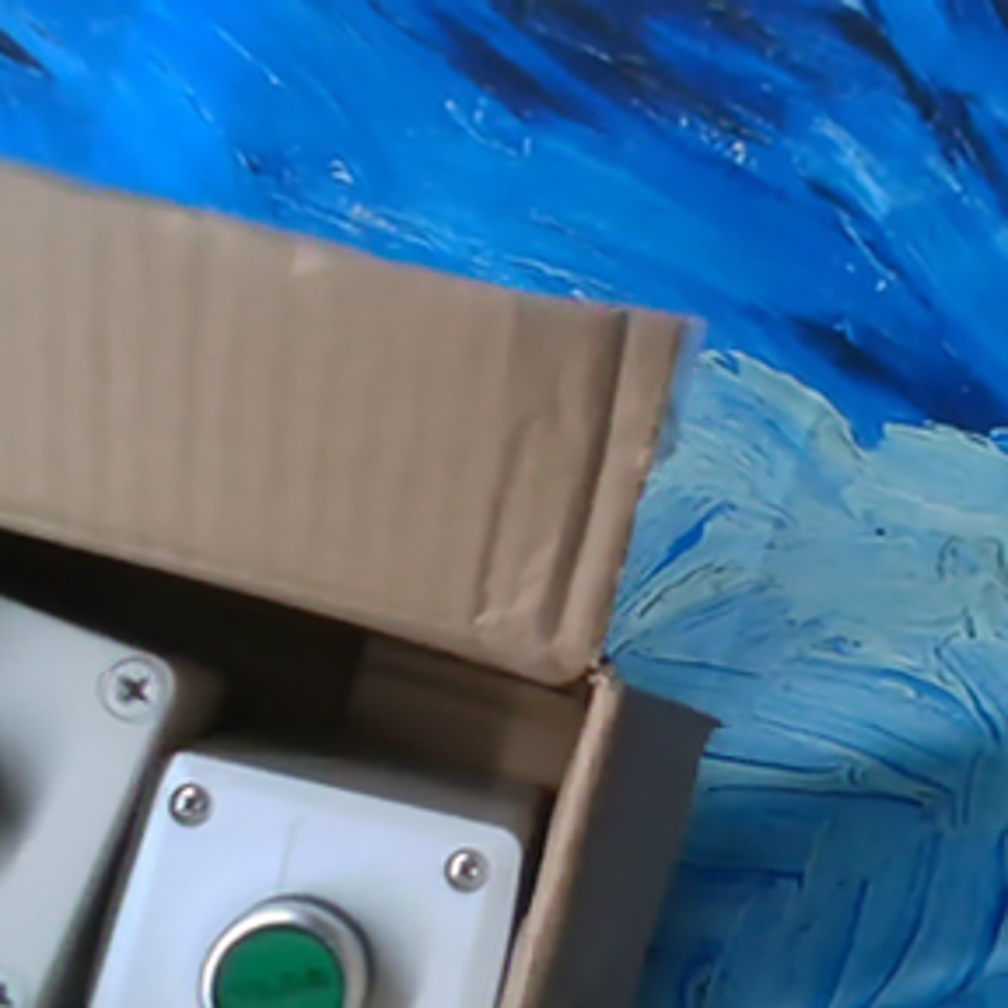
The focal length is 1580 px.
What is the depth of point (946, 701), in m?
0.377
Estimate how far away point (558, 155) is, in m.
0.383
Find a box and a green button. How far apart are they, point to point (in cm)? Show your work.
Box: at (323, 432), depth ≈ 22.1 cm
Green button: at (274, 992), depth ≈ 28.5 cm
Offset across the image ≈ 9.6 cm
Depth offset = 28.5 - 22.1 = 6.4 cm
Total distance = √(offset across the image² + depth offset²) = √(9.6² + 6.4²) = 11.5 cm
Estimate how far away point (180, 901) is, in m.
0.294
